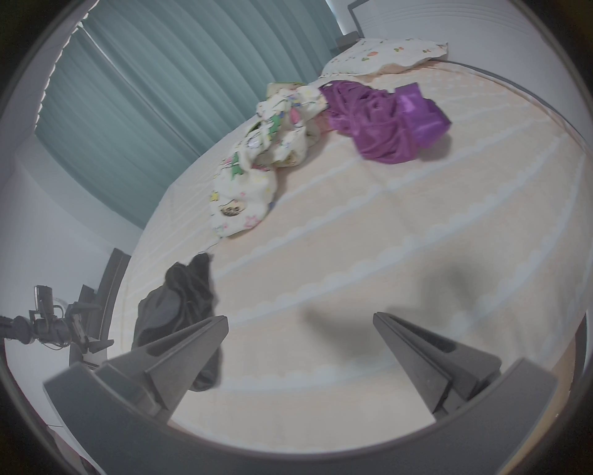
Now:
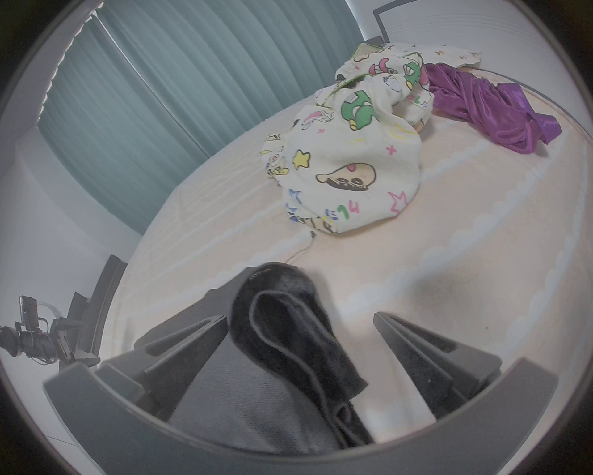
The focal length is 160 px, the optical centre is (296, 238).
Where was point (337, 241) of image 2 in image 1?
[229, 240]
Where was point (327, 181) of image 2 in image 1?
[221, 210]
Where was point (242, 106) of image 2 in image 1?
[227, 107]
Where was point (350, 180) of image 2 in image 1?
[233, 208]
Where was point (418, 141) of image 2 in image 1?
[266, 182]
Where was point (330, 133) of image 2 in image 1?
[225, 181]
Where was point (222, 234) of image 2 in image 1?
[190, 234]
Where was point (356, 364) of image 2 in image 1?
[217, 296]
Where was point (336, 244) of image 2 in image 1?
[227, 242]
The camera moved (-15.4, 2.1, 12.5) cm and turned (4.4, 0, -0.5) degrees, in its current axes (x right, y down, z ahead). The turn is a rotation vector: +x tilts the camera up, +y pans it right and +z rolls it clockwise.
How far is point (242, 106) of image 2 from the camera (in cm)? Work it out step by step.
Same point in image 1: (227, 107)
Lens distortion: too large to triangulate
Estimated depth ≈ 104.7 cm
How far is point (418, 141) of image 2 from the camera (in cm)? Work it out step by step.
Same point in image 1: (266, 182)
Lens distortion: too large to triangulate
Estimated depth ≈ 10.9 cm
